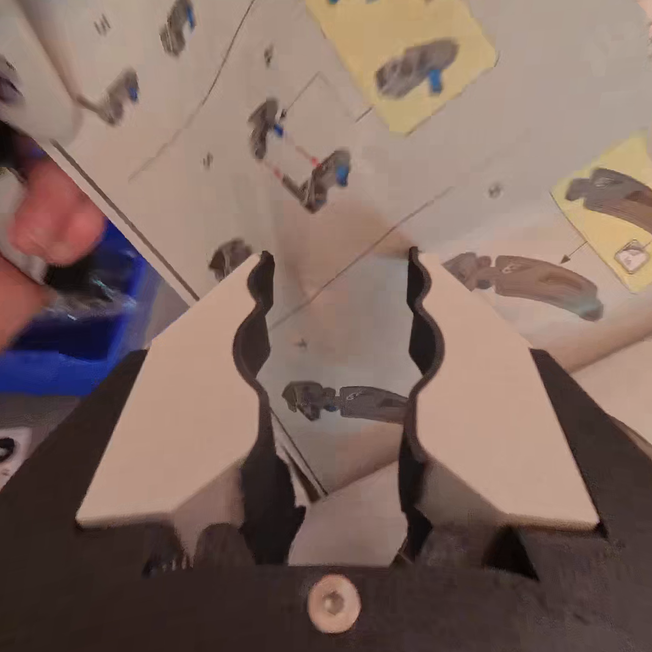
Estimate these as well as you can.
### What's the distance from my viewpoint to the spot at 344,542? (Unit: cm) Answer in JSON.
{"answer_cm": 17.0}

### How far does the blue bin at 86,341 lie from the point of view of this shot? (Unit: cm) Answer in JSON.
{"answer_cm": 36.7}

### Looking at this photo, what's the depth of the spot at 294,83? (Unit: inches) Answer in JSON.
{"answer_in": 5.9}

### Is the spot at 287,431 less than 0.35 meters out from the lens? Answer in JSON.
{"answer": true}

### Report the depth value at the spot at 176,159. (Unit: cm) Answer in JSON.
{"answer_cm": 17.3}

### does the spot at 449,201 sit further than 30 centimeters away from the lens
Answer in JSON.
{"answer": false}

